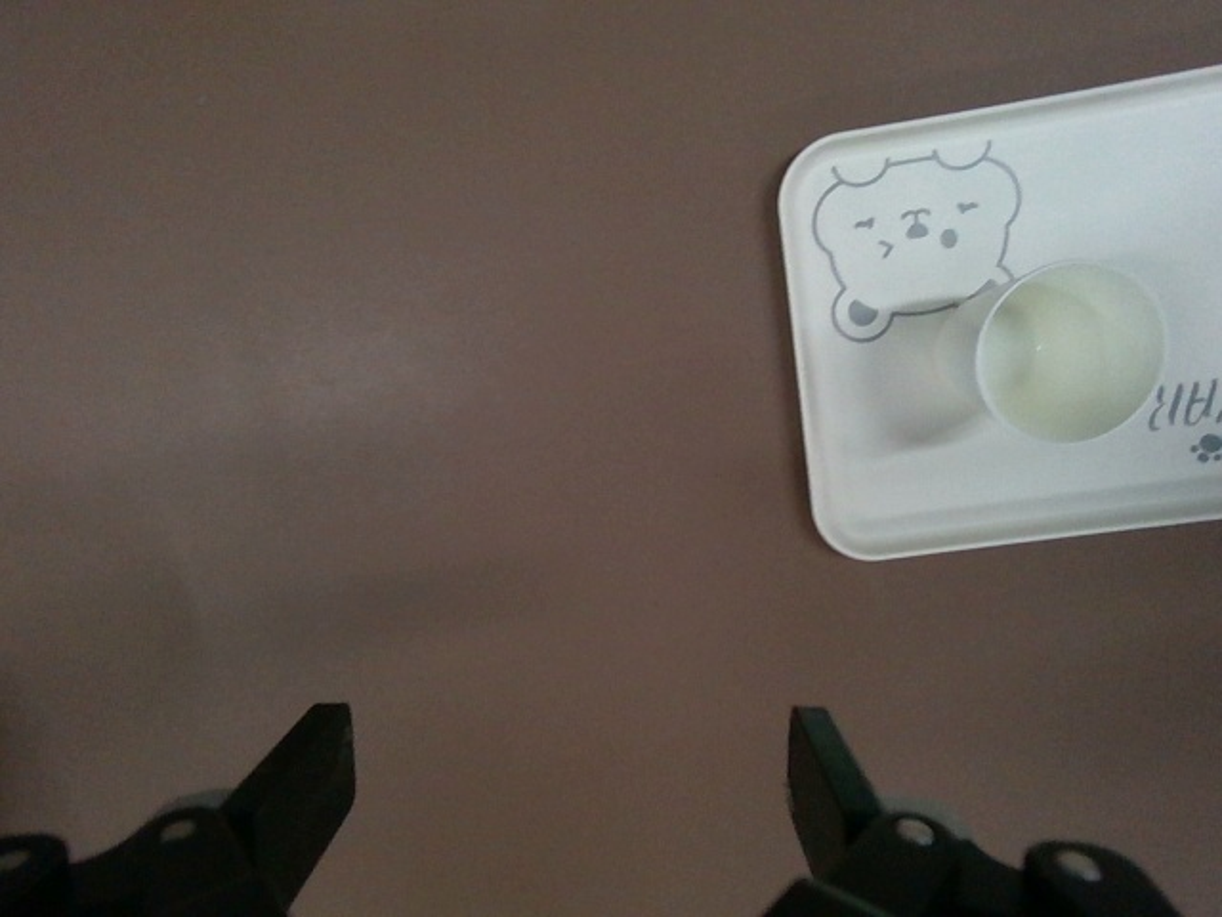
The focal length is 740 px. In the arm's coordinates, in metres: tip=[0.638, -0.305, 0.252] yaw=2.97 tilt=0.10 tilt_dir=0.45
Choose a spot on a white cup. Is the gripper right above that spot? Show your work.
White cup: at (1058, 348)
Spot straight below the gripper: (637, 509)
Error right in the picture ≈ 0.220 m
Error up in the picture ≈ 0.085 m
Picture right, in the arm's axes = (cos(yaw), sin(yaw)) = (cos(2.97), sin(2.97)) = (-0.985, 0.171)
Picture up, in the arm's axes = (-sin(yaw), cos(yaw)) = (-0.171, -0.985)
Move = error right · picture right + error up · picture up = 0.220 · (-0.985, 0.171) + 0.085 · (-0.171, -0.985) = (-0.231, -0.046) m
Target = tip + move = (0.638, -0.305) + (-0.231, -0.046) = (0.407, -0.351) m
Length of the move = √((-0.231)² + (-0.046)²) = 0.236 m
Lined up (within 0.02 m)? 0.236 ≥ 0.02, so no
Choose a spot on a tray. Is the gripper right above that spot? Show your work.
Tray: at (909, 214)
Spot straight below the gripper: (637, 509)
Error right in the picture ≈ 0.142 m
Error up in the picture ≈ 0.153 m
Picture right, in the arm's axes = (cos(yaw), sin(yaw)) = (cos(2.97), sin(2.97)) = (-0.985, 0.171)
Picture up, in the arm's axes = (-sin(yaw), cos(yaw)) = (-0.171, -0.985)
Move = error right · picture right + error up · picture up = 0.142 · (-0.985, 0.171) + 0.153 · (-0.171, -0.985) = (-0.166, -0.126) m
Target = tip + move = (0.638, -0.305) + (-0.166, -0.126) = (0.472, -0.431) m
Length of the move = √((-0.166)² + (-0.126)²) = 0.208 m
Lined up (within 0.02 m)? 0.208 ≥ 0.02, so no
